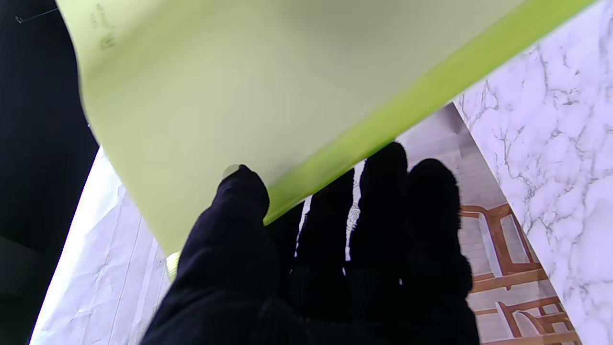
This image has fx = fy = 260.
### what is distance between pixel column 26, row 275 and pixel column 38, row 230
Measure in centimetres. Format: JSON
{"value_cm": 36.3}

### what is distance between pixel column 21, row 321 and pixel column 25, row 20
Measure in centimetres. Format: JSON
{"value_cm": 244.5}

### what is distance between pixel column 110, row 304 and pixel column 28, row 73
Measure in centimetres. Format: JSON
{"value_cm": 277.9}

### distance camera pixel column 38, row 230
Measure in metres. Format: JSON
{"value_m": 2.087}

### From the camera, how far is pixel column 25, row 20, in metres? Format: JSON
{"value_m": 2.185}

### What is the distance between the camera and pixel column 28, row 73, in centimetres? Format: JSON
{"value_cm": 220.2}

